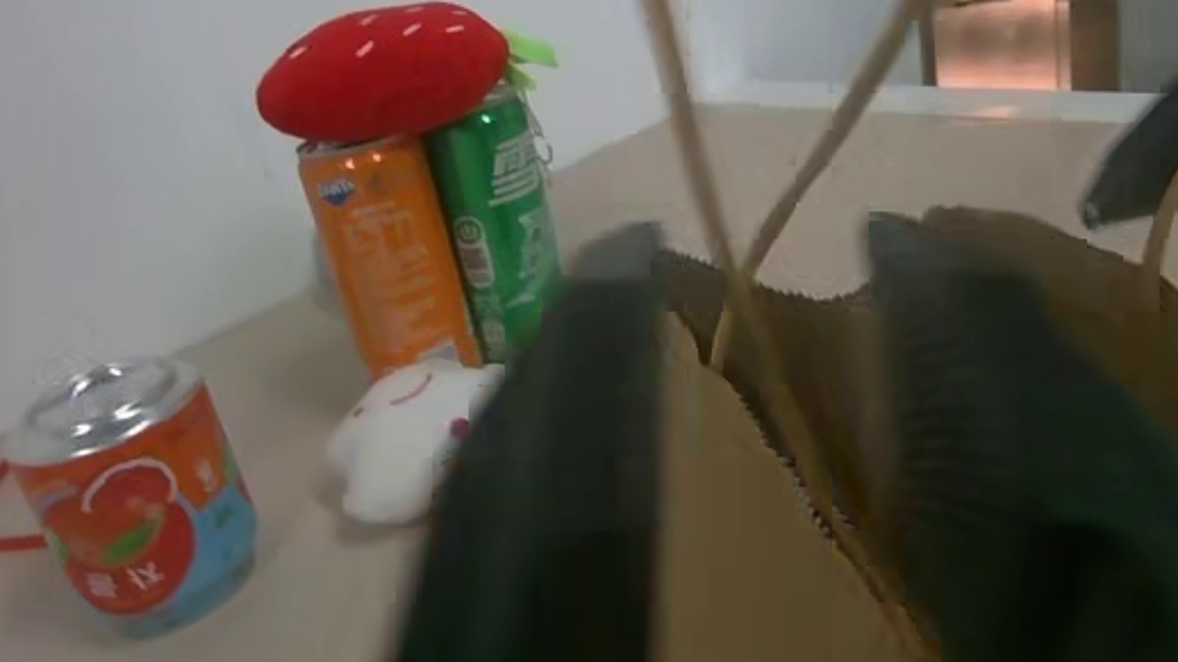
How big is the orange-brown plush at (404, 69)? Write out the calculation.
Real size: about 10.8 cm
Opposite edges: (258, 90), (508, 55)
Size in the image = sqrt((508 - 258)^2 + (90 - 55)^2) = 252 px
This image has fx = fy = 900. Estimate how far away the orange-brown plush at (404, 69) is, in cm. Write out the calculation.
Distance from the camera = focal length * real size / size in the image = 900 * 10.8 / 252 = 38.6 cm
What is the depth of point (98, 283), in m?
0.522
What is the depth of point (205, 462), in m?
0.339
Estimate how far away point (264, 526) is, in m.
0.381
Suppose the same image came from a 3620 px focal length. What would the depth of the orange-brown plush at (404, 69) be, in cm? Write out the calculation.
Distance from the camera = focal length * real size / size in the image = 3620 * 10.8 / 252 = 155.1 cm
